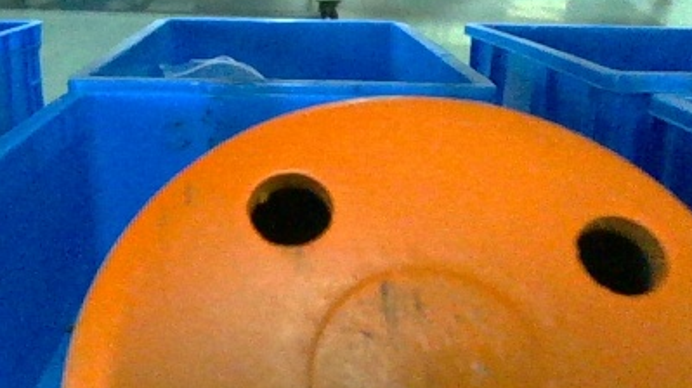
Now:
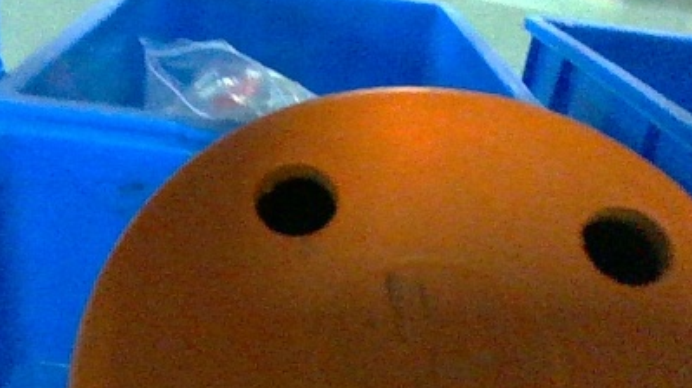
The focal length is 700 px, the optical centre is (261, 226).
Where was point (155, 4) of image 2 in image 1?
[168, 42]
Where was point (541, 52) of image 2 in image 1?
[482, 48]
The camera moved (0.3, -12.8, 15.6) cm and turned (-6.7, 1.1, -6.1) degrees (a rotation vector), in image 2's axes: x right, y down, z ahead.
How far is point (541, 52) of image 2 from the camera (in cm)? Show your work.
Match in image 1: (482, 48)
Lens distortion: small
Without the rotation = (482, 48) rotated by (6.7, -1.1, 6.1) degrees = (497, -16)
Disparity in y = -16 - 52 = -68 px
Pixels from centre = -16 - 226 = -242 px
Depth = (focal length * move down - pixels from centre * move ahead) / disparity = (700 * (-12.8) - (-242) * 15.6) / (-68) = (-8960 - (-3775.2)) / (-68) = -5184.8 / (-68) = 76.2 cm
